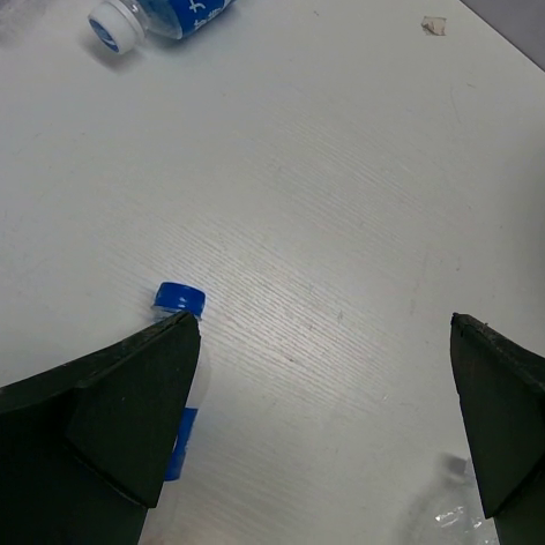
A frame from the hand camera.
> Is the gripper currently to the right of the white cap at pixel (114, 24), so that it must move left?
yes
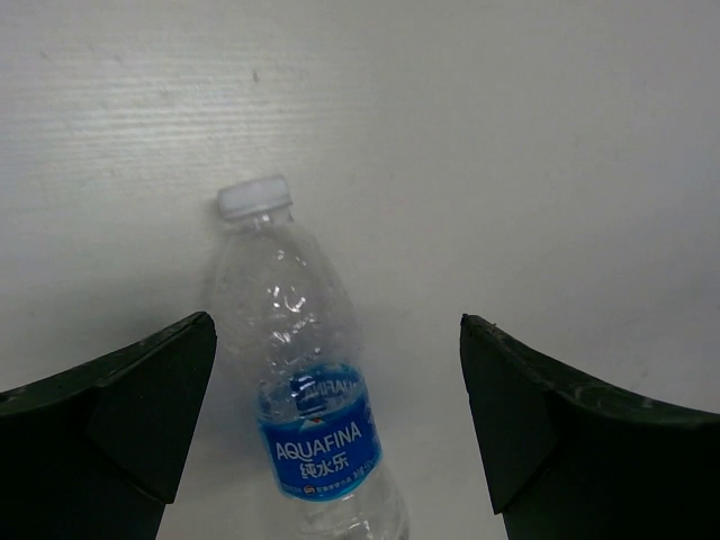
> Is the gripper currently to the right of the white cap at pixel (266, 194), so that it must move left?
yes
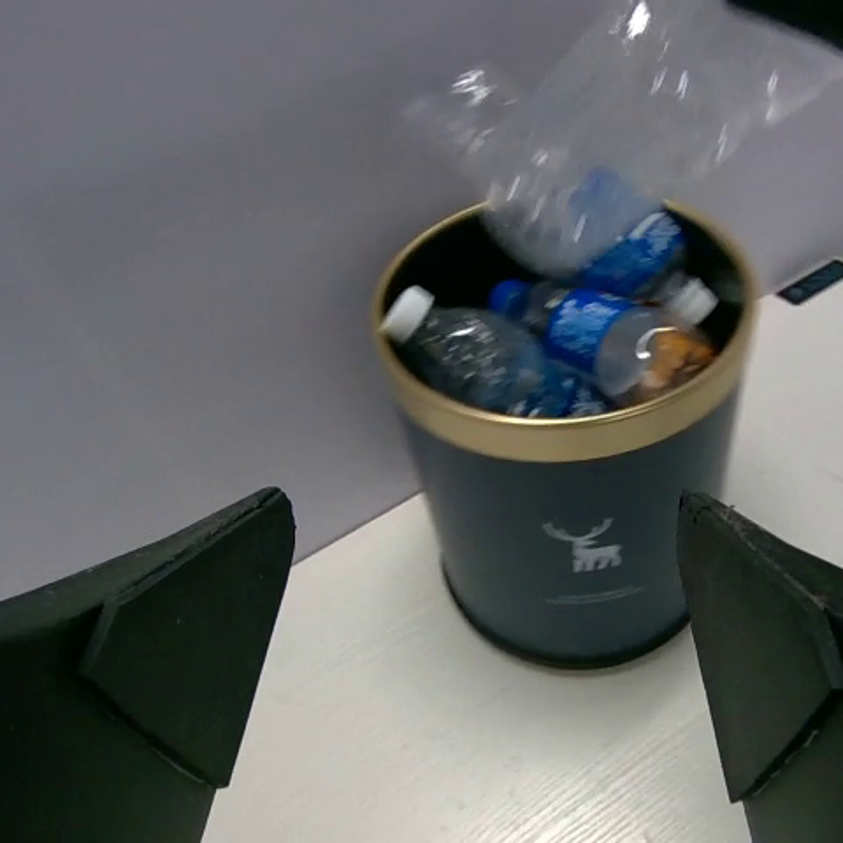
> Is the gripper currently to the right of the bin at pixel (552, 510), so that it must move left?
no
